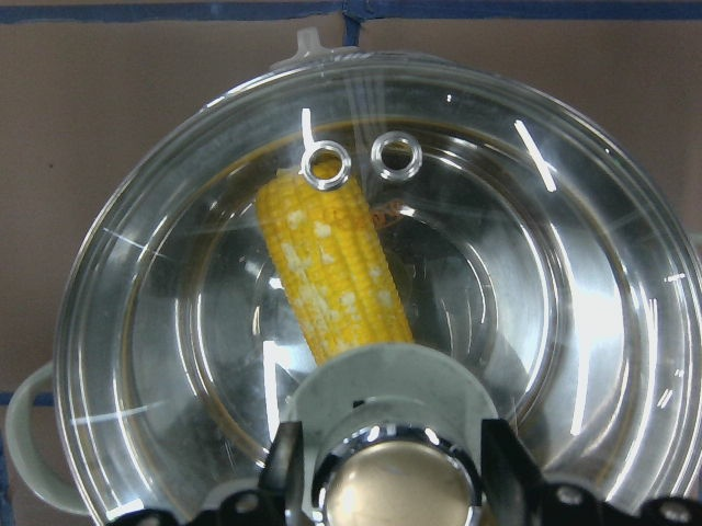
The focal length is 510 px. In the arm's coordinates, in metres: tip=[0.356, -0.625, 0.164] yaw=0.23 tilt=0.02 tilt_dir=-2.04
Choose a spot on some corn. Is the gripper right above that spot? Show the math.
Corn: pixel (323, 241)
Spot straight below the gripper: (390, 446)
Gap right in the image ≈ -0.024 m
Gap up in the image ≈ 0.060 m
Image right, in the arm's axes = (cos(yaw), sin(yaw)) = (cos(0.23), sin(0.23)) = (0.974, 0.228)
Image up, in the arm's axes = (-sin(yaw), cos(yaw)) = (-0.228, 0.974)
Move = gap right * image right + gap up * image up = -0.024 * (0.974, 0.228) + 0.060 * (-0.228, 0.974) = (-0.037, 0.053) m
Target = tip + move = (0.356, -0.625) + (-0.037, 0.053) = (0.319, -0.572) m
Distance to move = sqrt((-0.037)^2 + 0.053^2) = 0.065 m
Lined up (within 0.02 m)? 0.065 >= 0.02, so no
